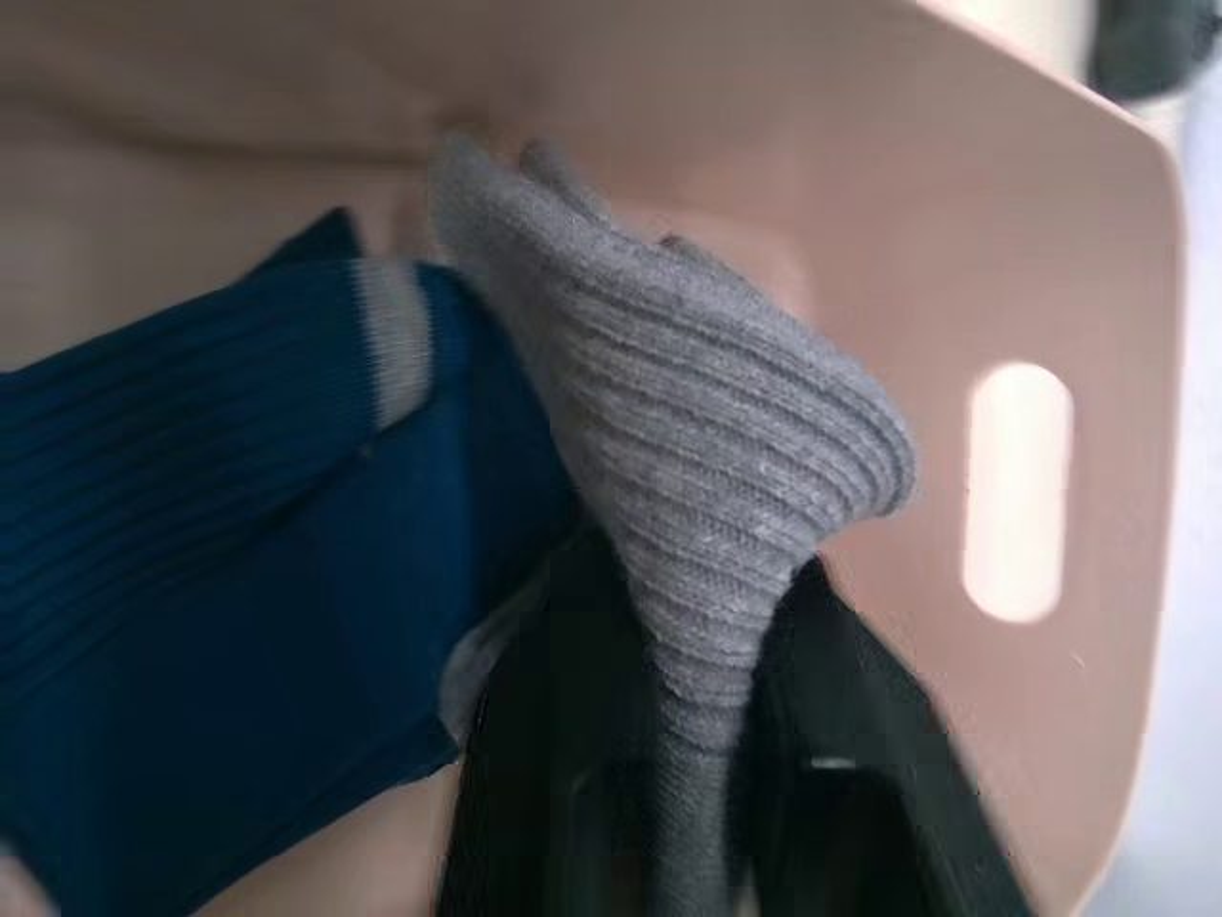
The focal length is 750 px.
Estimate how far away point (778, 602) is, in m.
0.06
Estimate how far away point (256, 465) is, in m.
0.10
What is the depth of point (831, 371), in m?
0.07
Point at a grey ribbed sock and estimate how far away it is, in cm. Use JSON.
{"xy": [722, 438], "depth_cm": 6.4}
